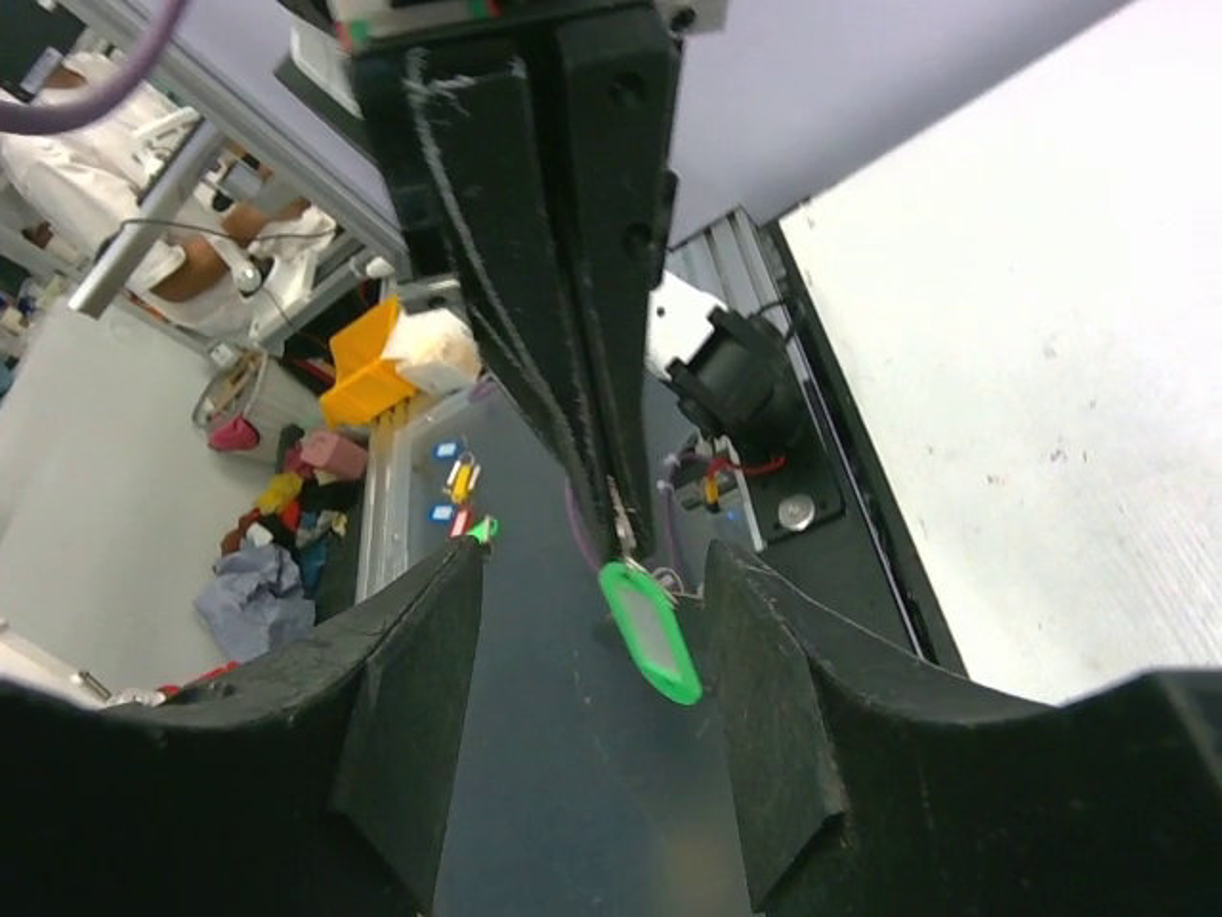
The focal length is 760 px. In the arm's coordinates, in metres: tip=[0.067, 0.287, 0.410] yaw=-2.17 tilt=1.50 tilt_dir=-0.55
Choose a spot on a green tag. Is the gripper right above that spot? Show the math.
Green tag: pixel (642, 610)
Spot straight below the gripper: (1021, 827)
Gap right in the picture ~ -0.018 m
Gap up in the picture ~ 0.008 m
Picture right, in the arm's axes = (cos(yaw), sin(yaw)) = (cos(-2.17), sin(-2.17)) = (-0.564, -0.826)
Picture up, in the arm's axes = (-sin(yaw), cos(yaw)) = (0.826, -0.564)
Move = gap right * picture right + gap up * picture up = -0.018 * (-0.564, -0.826) + 0.008 * (0.826, -0.564) = (0.017, 0.010) m
Target = tip + move = (0.067, 0.287) + (0.017, 0.010) = (0.084, 0.297) m
Length of the move = sqrt(0.017**2 + 0.010**2) = 0.01972 m
Lined up (within 0.02 m)? 0.01972 < 0.02, so yes
